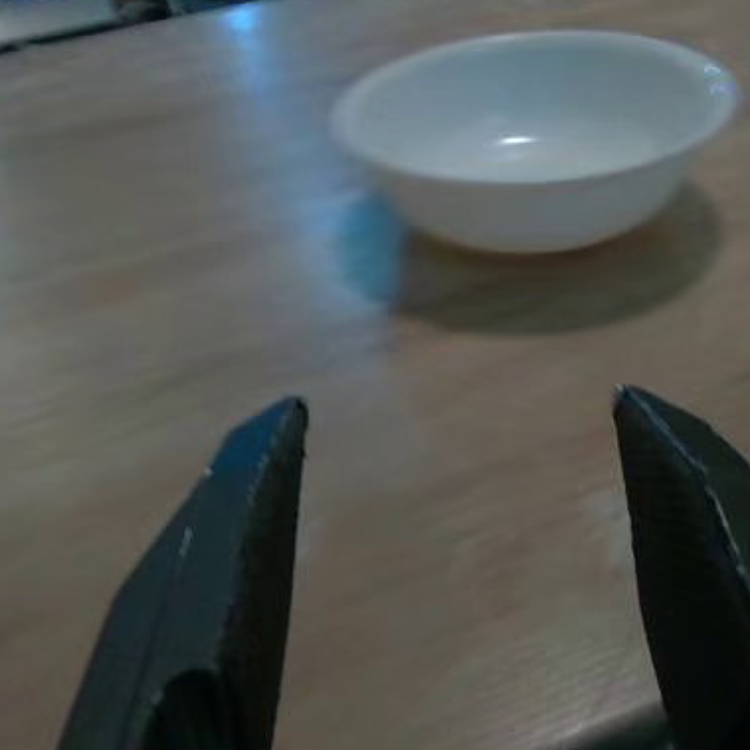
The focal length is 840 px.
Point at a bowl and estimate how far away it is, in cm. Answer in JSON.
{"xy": [537, 133], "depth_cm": 35.5}
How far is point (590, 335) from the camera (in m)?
0.253
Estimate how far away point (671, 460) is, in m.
0.087
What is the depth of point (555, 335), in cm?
25.5
